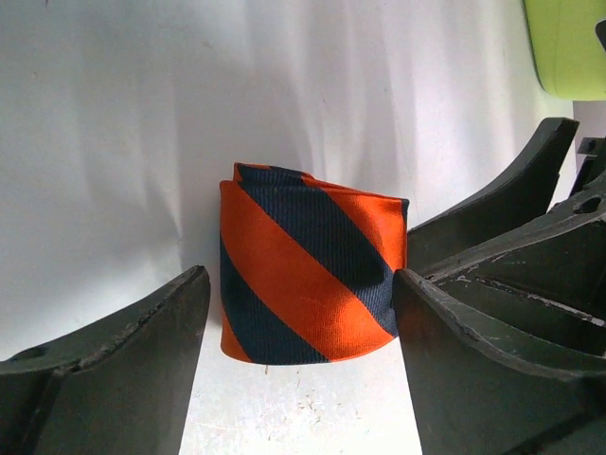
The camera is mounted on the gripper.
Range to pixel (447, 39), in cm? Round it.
~32 centimetres
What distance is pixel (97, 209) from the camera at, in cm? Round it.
~14 centimetres
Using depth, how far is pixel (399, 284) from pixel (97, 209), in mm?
~109 millimetres
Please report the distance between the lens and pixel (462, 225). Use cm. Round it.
~22 centimetres
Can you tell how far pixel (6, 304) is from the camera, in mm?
~124 millimetres
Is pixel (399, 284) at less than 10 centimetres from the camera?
Nope
